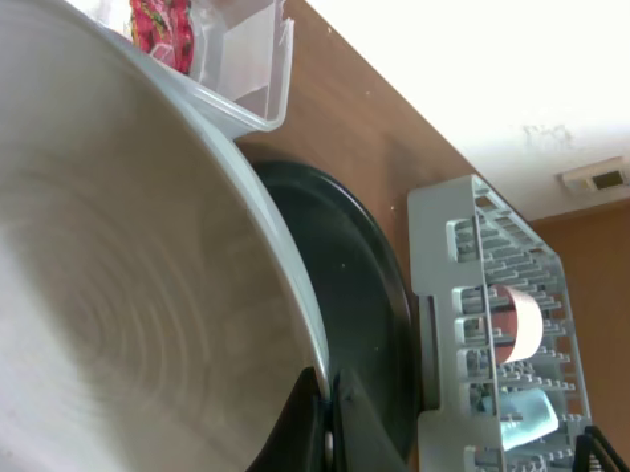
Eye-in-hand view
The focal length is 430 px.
Prompt: Is it the case that point [433, 53] lies farther from the camera than point [231, 76]? Return JSON.
Response: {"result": true}

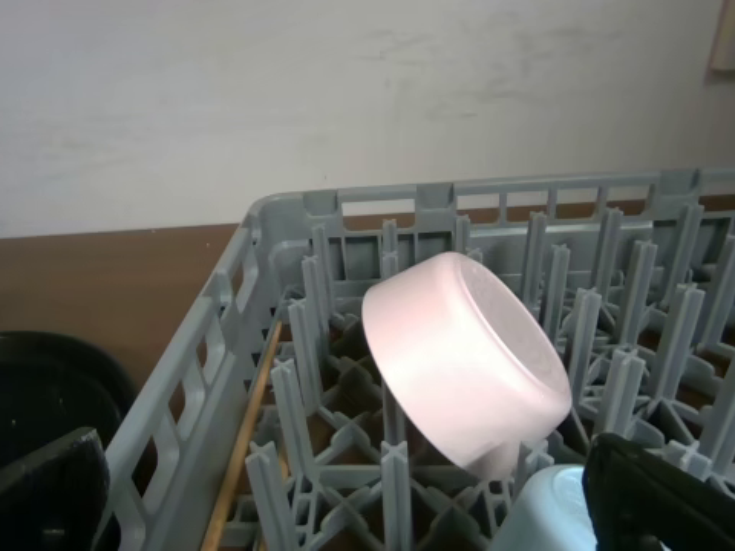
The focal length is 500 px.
Prompt: Is it the case that point [256, 286] lies farther from the camera than point [498, 291]? Return JSON.
Response: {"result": true}

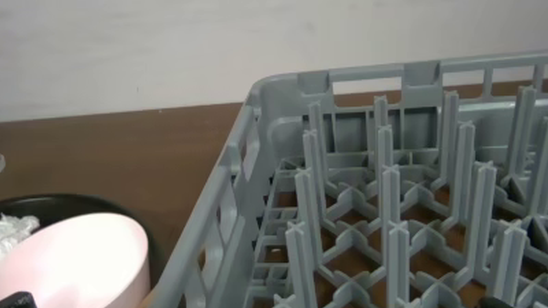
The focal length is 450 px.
Prompt: Is it the case that point [113, 121] lies farther from the camera than point [22, 208]? Return JSON.
Response: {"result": true}

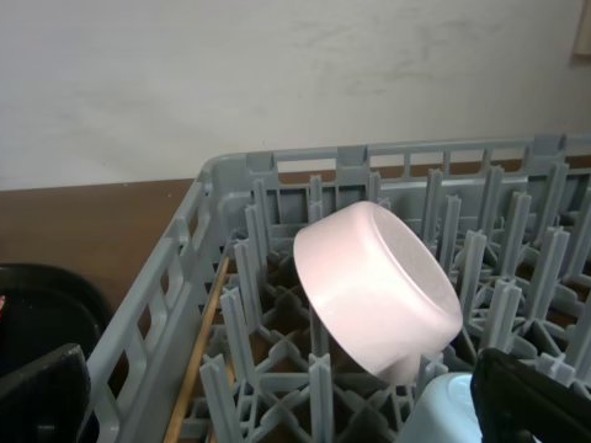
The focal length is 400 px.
Prompt: Is it the case that point [355, 341] lies farther from the camera than point [182, 69]? Return JSON.
Response: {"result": false}

